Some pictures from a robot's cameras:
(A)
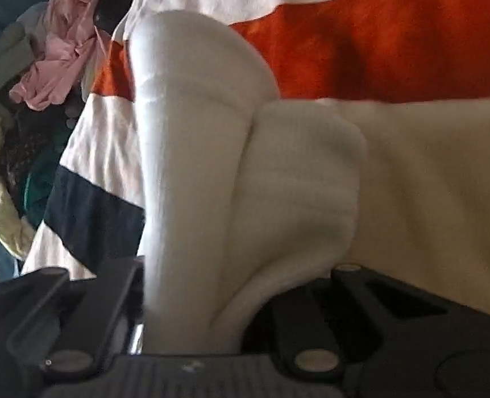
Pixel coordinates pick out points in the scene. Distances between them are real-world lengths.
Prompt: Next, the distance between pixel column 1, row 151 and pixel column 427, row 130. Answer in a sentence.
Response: Pixel column 1, row 151 and pixel column 427, row 130 sit about 51.5 inches from each other.

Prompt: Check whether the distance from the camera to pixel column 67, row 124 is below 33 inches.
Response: No

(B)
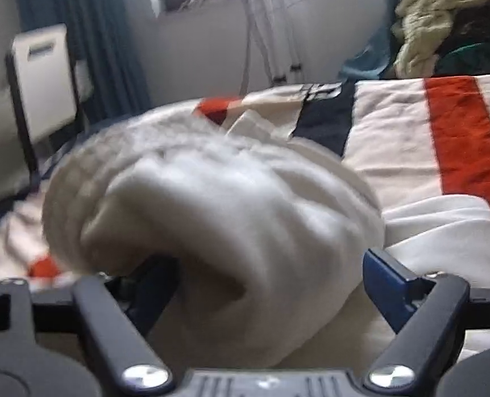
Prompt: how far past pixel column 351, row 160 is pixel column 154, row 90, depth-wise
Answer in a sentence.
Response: Relative to the camera, pixel column 154, row 90 is deeper than pixel column 351, row 160 by 58.9 inches.

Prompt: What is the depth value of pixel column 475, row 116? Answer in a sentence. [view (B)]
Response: The depth of pixel column 475, row 116 is 20.6 inches.

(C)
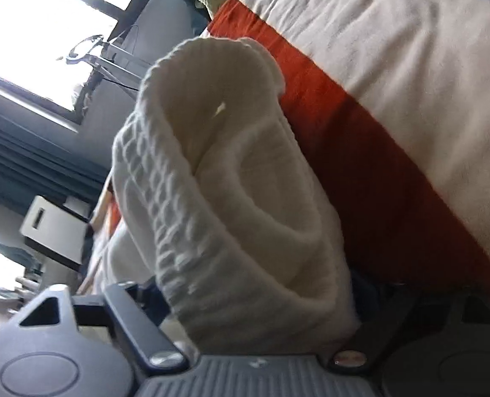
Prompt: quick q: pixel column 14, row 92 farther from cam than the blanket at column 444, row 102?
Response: Yes

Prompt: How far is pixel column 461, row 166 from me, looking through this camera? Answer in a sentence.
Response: Relative to the camera, pixel column 461, row 166 sits at a depth of 4.5 inches.

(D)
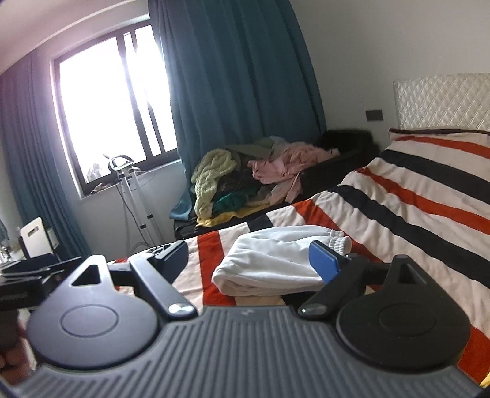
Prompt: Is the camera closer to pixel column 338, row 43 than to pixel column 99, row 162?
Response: Yes

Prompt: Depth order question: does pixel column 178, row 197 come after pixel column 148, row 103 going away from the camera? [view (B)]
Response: No

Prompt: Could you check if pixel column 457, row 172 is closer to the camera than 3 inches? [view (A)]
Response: No

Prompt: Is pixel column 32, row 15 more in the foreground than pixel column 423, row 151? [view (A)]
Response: No

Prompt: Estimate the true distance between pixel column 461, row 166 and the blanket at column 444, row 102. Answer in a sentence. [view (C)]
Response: The distance of pixel column 461, row 166 from the blanket at column 444, row 102 is about 1.6 inches.

